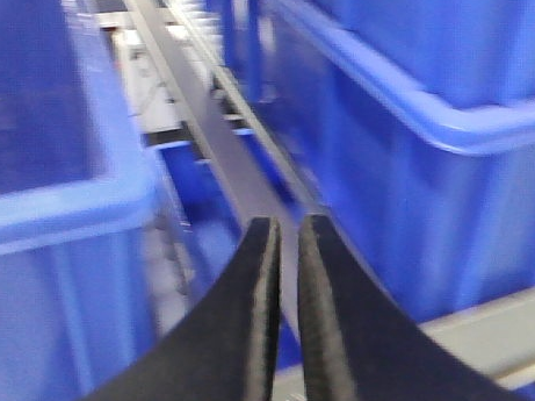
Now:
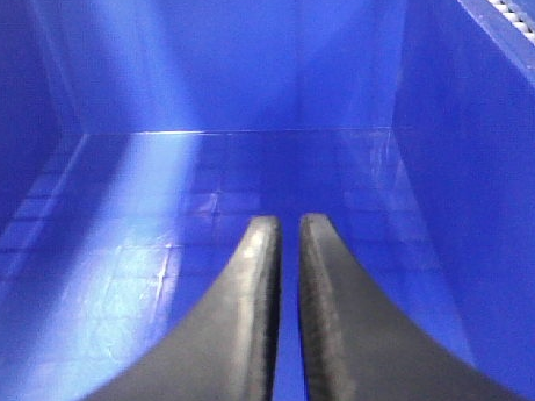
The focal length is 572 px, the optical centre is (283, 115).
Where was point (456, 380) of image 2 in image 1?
on the gripper
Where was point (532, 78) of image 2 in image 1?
[70, 16]
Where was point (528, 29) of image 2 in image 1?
[198, 7]
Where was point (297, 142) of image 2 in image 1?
out of view
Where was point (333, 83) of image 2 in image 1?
[8, 53]
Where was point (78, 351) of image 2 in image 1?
out of view
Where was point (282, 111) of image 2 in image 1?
out of view
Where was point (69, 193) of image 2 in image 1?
out of view
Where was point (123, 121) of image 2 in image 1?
out of view
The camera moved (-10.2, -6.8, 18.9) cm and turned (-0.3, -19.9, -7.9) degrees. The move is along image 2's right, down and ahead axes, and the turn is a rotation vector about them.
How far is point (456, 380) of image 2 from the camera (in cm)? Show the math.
Same point in image 1: it moves with the camera, so can't triangulate
Depth by eye: about 6.3 cm
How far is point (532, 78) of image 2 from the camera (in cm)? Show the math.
Same point in image 1: (70, 16)
Lens distortion: small
Without the rotation = (70, 16) rotated by (0.3, 19.9, 7.9) degrees = (292, 5)
Shift in x = 292 - 532 = -240 px
Pixels from centre = 292 - 283 = 9 px
Depth = (focal length * move right - pixels from centre * move ahead) / shift = (572 * (-10.2) - 9 * 18.9) / (-240) = (-5834.4 - 170.1) / (-240) = -6004.5 / (-240) = 25.0 cm
